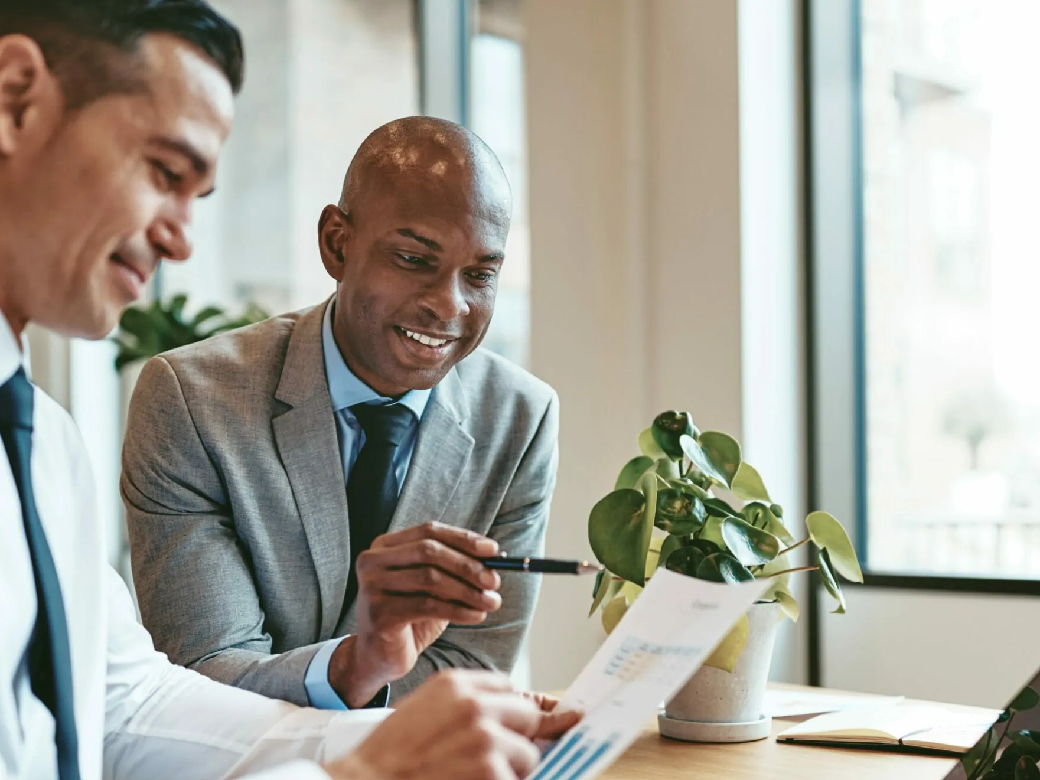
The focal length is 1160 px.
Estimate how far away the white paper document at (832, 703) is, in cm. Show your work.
Edges: (764, 699), (901, 699)
Actual span ≈ 18.2 cm
Apparent span = 901 - 764 = 137 px
Distance = focal length × actual span / apparent span = 1160 × 18.2 / 137 = 154.1 cm
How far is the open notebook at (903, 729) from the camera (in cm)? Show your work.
Edges: (778, 736), (1001, 712)
Actual span ≈ 25.6 cm
Apparent span = √((1001 - 778)² + (736 - 712)²) = 224 px
Distance = focal length × actual span / apparent span = 1160 × 25.6 / 224 = 132.6 cm
